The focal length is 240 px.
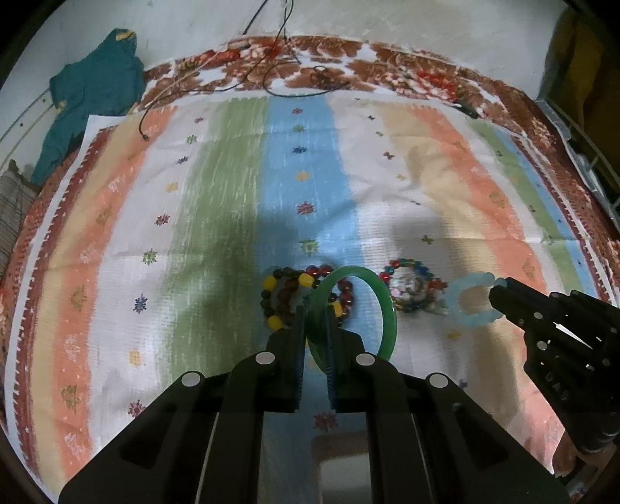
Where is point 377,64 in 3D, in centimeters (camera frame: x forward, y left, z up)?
(52.5, -19.0, 57.6)

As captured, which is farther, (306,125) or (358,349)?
(306,125)

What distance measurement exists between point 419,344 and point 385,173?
0.234m

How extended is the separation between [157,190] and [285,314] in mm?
259

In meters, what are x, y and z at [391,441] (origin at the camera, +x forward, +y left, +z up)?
(0.041, -0.018, -0.043)

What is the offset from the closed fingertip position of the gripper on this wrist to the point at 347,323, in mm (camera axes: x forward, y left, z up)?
(87, -31, -29)

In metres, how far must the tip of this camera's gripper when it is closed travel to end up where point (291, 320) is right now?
0.091

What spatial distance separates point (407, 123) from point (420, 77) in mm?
331

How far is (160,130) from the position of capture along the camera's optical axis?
358 millimetres

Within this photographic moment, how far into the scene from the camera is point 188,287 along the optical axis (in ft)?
0.721

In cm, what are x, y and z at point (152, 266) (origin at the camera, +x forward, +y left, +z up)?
(22.6, 18.4, -1.3)

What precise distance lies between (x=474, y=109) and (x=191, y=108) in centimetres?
77.7

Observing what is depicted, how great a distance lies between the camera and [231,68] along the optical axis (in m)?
0.487

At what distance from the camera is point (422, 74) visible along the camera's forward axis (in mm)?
523

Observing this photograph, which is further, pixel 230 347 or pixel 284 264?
pixel 284 264

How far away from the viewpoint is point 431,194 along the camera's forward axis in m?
0.300

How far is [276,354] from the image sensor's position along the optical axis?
8.3 cm

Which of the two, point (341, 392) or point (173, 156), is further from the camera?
point (173, 156)

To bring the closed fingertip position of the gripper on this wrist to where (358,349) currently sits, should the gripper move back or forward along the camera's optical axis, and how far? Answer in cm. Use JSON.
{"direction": "back", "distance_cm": 4.5}

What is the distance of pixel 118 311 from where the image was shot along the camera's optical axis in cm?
19.5

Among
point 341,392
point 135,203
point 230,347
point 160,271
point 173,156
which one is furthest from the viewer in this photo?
point 173,156

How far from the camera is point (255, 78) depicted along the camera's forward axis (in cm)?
46.8

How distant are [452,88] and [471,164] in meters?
0.415

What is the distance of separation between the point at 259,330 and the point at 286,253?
85mm

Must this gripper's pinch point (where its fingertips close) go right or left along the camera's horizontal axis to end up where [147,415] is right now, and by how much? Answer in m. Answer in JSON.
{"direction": "left", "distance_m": 0.048}

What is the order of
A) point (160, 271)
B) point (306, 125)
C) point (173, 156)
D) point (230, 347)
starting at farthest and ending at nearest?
1. point (306, 125)
2. point (173, 156)
3. point (160, 271)
4. point (230, 347)

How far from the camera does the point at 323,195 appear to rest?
0.290 m
